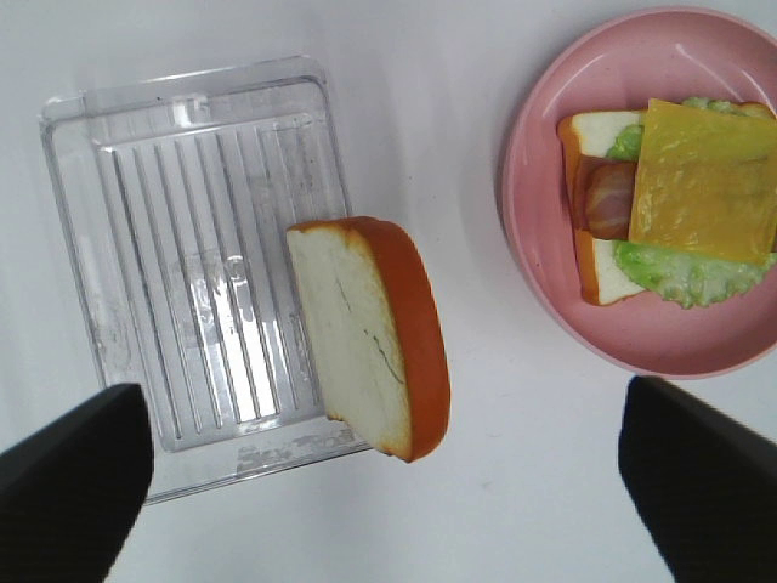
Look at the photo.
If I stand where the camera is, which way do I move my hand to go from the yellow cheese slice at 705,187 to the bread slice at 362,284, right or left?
left
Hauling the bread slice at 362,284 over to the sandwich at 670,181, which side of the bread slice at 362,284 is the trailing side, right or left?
left
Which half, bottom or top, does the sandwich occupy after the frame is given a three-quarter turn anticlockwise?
bottom
